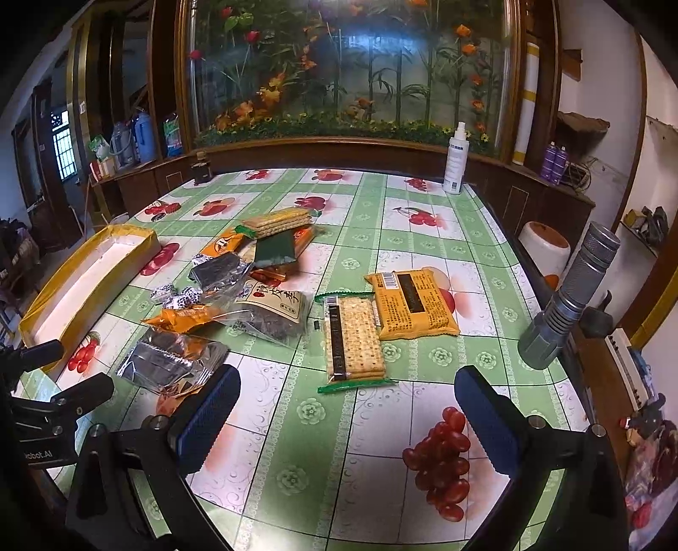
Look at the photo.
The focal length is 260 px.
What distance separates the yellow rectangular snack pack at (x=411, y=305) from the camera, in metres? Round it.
0.25 metres
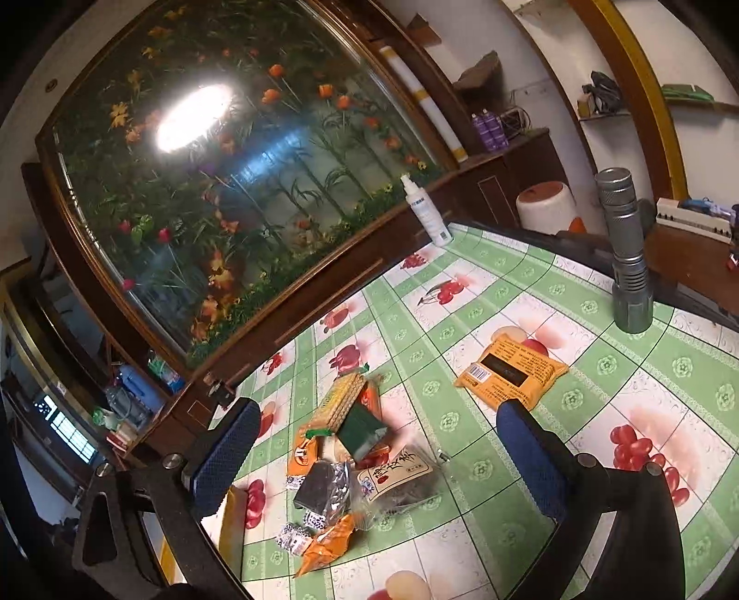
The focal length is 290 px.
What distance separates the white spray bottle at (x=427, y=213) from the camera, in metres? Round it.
0.56 metres
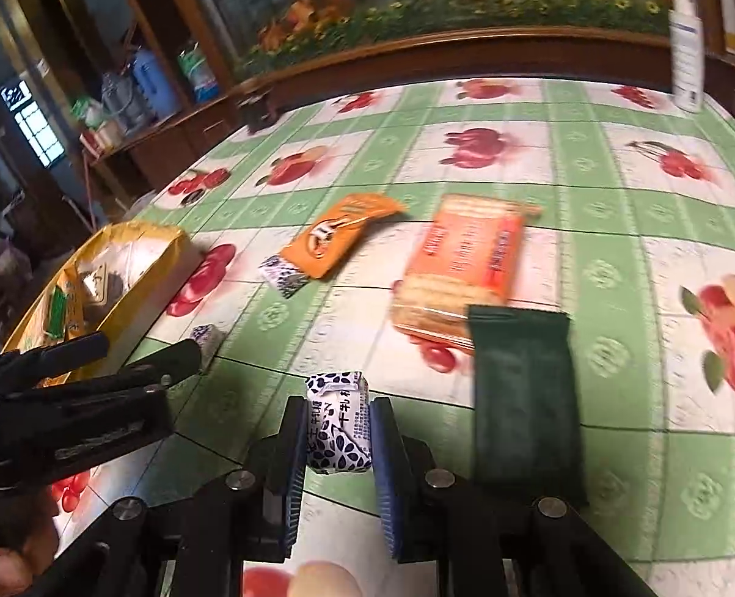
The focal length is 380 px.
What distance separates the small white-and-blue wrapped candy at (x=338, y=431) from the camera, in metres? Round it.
0.11 metres
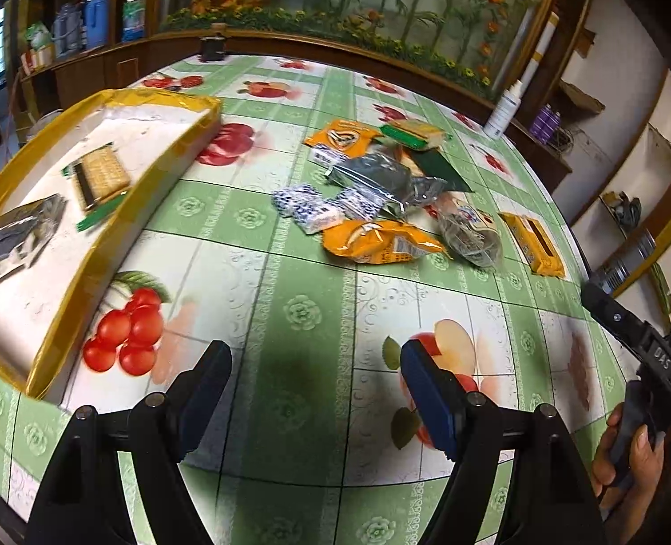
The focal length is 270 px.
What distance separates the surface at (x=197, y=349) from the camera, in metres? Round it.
0.13 metres
